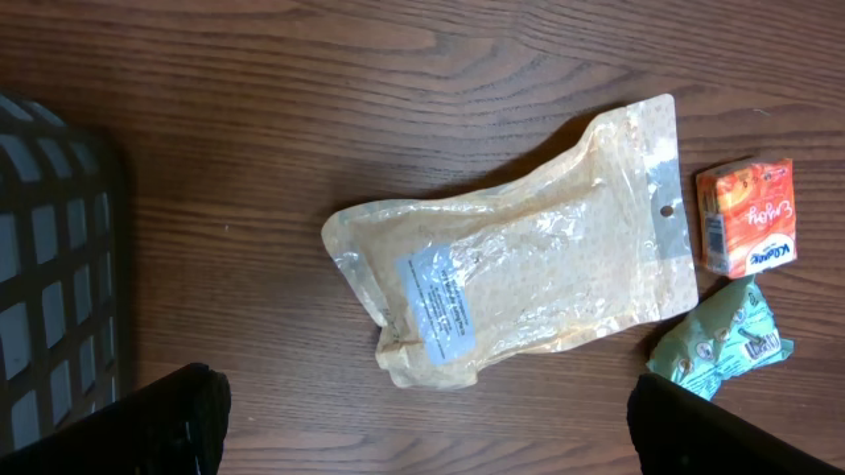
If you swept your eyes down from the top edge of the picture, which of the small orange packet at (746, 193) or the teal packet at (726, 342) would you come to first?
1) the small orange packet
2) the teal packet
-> 1
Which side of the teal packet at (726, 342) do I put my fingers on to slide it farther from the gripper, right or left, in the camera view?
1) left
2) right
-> 1
